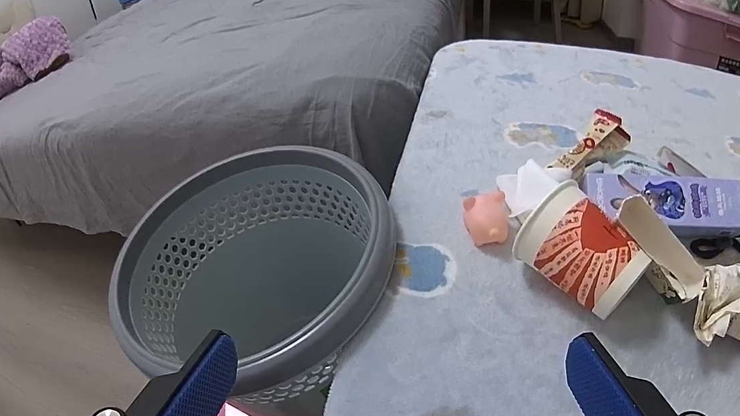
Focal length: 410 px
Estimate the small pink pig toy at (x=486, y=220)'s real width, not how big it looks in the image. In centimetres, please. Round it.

4 cm, roughly.

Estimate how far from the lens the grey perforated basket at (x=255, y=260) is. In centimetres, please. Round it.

Close to 48 cm.

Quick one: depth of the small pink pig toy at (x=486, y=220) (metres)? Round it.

The camera is 0.31 m from the small pink pig toy at (x=486, y=220).

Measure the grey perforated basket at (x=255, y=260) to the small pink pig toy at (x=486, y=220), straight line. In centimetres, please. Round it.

I'd say 30 cm.

